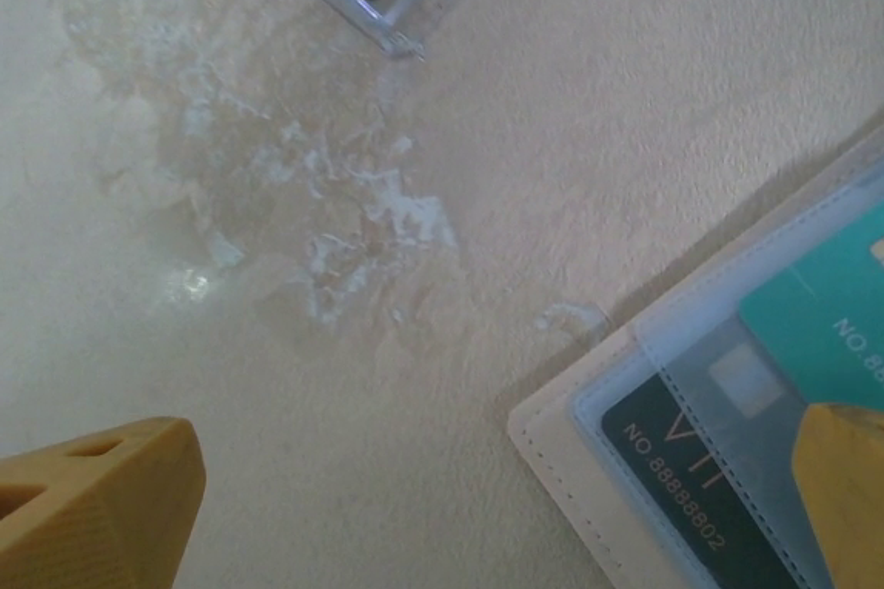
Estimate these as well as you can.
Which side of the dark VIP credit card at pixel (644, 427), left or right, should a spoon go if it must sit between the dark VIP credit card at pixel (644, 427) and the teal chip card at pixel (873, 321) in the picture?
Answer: Right.
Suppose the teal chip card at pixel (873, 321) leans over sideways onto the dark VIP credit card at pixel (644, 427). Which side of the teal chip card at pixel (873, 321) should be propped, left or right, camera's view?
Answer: Left.
